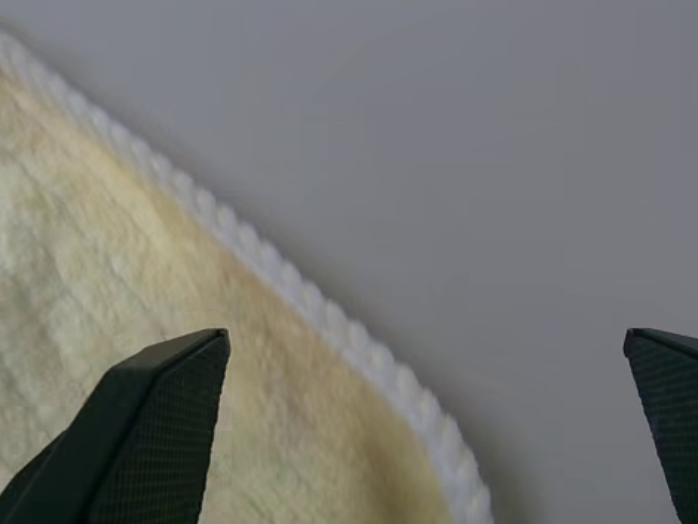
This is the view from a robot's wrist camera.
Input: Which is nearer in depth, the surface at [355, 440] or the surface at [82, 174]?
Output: The surface at [355, 440]
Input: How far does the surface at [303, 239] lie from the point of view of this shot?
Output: 17.4 cm
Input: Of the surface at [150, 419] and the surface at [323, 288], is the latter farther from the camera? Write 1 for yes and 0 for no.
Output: 1
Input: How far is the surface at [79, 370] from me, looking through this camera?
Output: 14.9 cm
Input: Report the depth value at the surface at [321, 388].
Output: 15.5 cm
